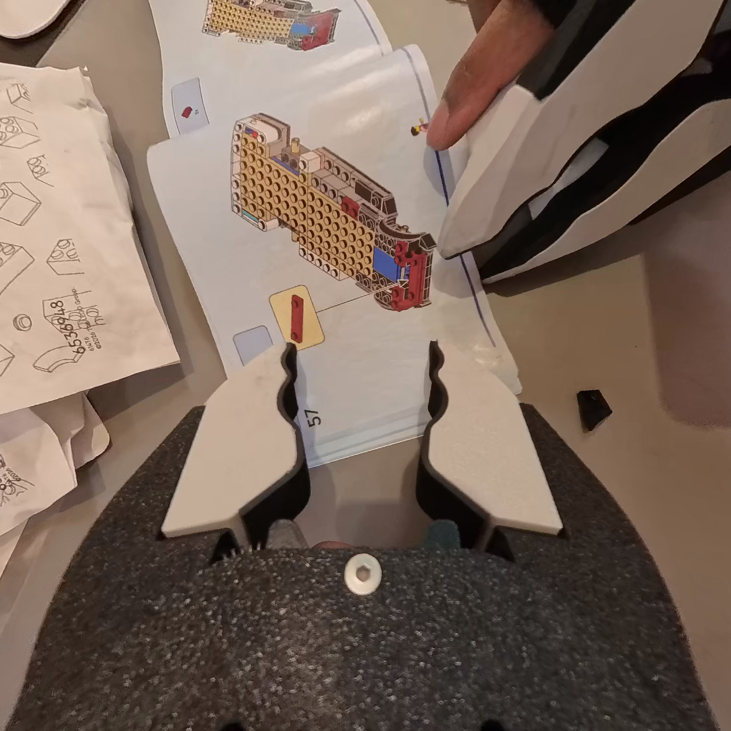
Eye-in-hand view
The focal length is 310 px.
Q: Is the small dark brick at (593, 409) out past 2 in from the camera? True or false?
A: True.
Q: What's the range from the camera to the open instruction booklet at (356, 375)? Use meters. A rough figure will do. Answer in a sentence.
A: The open instruction booklet at (356, 375) appears at a camera distance of 0.14 m.
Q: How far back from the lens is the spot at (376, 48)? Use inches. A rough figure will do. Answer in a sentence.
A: The spot at (376, 48) lies at roughly 6 in from the camera.
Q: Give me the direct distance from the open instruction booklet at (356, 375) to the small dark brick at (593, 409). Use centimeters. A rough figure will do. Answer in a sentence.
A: The vector from the open instruction booklet at (356, 375) to the small dark brick at (593, 409) has a length of 10 cm.
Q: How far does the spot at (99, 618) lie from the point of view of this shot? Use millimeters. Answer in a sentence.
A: The spot at (99, 618) lies at roughly 48 mm from the camera.
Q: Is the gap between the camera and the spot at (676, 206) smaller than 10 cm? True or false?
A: False.
